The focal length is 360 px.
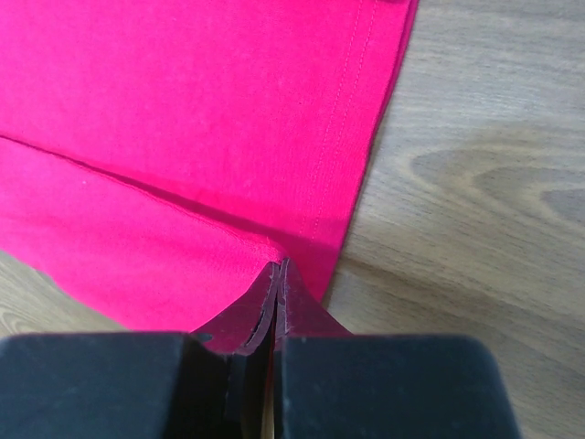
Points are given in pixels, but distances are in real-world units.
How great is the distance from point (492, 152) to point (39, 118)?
28.5cm

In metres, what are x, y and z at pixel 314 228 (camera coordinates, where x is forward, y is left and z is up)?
(0.172, -0.010, -0.003)

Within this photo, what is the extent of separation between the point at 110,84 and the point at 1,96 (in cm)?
11.4

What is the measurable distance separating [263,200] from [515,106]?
11.5 centimetres

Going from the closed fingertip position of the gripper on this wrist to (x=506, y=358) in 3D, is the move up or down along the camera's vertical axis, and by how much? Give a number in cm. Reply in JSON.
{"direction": "down", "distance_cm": 3.6}

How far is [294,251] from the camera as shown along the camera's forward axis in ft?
0.583

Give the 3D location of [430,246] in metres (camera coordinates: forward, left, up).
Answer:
(0.153, -0.058, -0.010)

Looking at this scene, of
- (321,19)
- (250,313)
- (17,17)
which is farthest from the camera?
(17,17)

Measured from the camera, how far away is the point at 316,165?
0.554 ft

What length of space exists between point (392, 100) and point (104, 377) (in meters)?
0.149

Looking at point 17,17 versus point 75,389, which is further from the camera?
point 17,17

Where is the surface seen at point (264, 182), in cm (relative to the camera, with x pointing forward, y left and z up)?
(18.2, 1.5, 2.0)

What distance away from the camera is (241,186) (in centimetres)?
18.9

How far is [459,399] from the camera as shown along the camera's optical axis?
0.098ft

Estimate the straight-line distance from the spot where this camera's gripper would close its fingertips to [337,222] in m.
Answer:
0.037

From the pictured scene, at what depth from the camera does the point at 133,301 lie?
22.9 centimetres

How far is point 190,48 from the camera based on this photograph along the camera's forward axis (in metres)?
0.194

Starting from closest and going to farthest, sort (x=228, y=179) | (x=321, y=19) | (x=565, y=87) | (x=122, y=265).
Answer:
(x=565, y=87) < (x=321, y=19) < (x=228, y=179) < (x=122, y=265)

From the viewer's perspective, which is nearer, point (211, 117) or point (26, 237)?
point (211, 117)

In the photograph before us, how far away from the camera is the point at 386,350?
33 mm

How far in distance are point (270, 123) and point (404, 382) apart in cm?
16.1

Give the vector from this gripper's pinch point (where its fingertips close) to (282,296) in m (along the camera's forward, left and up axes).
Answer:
(-0.047, -0.002, -0.002)

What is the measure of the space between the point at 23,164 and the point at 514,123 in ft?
1.007

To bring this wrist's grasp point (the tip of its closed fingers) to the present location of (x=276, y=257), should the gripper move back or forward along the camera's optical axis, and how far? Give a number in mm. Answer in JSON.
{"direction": "forward", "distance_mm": 27}

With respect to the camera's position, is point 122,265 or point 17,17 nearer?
point 122,265

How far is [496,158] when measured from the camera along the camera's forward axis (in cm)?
13.8

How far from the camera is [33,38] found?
24.8 centimetres
